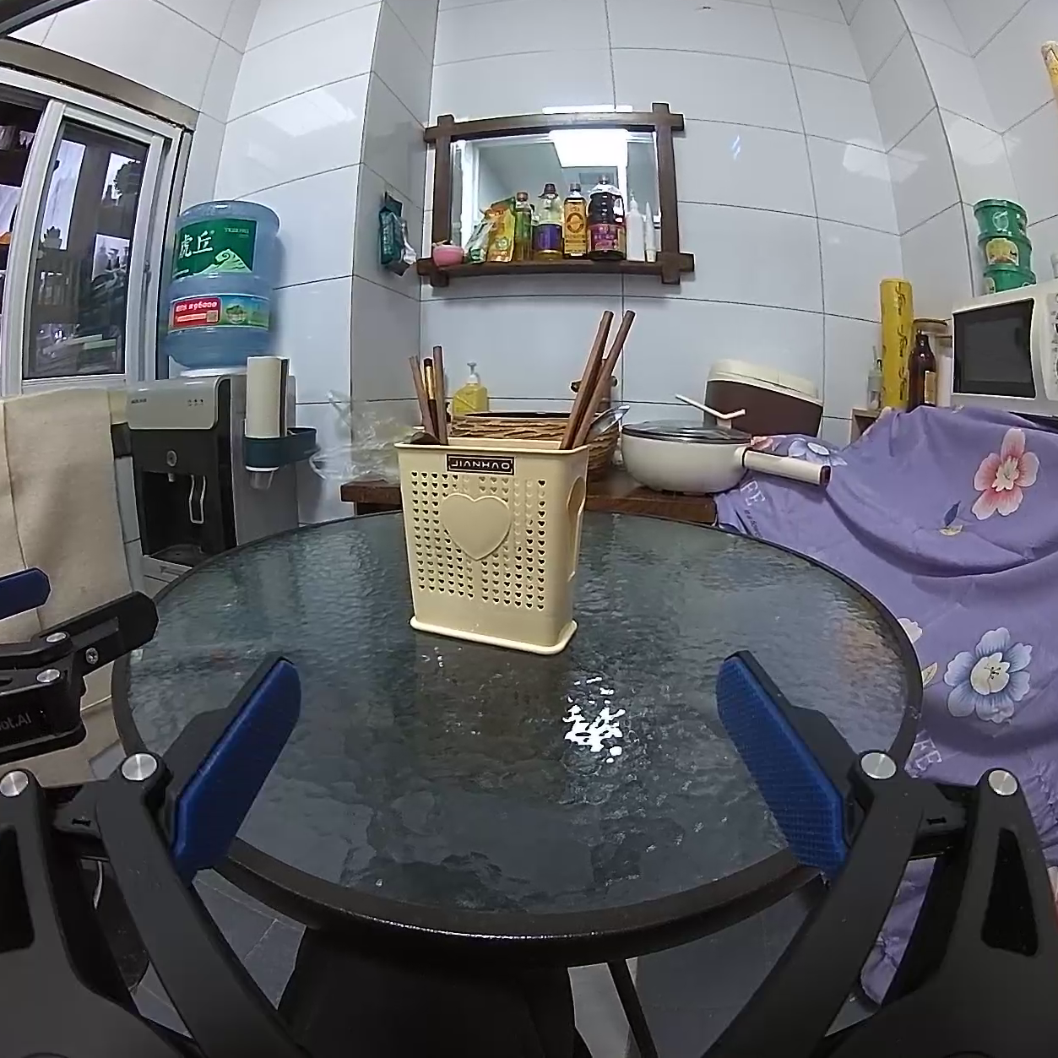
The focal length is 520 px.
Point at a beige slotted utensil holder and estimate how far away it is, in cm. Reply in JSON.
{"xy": [491, 511], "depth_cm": 37.9}
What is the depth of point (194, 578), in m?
0.521
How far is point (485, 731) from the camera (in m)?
0.295
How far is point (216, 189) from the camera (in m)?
1.125
